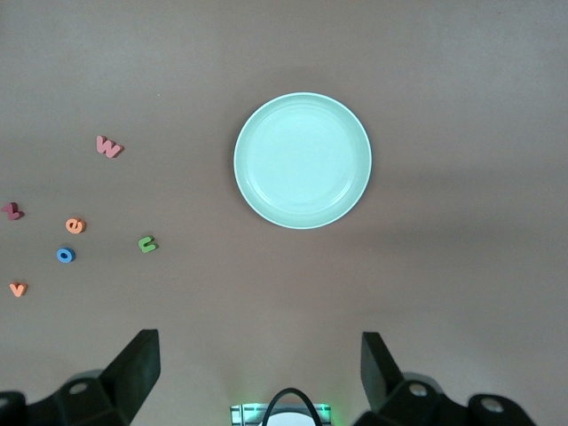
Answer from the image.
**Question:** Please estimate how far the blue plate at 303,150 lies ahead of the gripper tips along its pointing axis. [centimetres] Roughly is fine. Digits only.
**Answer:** 36

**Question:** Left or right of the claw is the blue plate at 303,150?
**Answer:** right

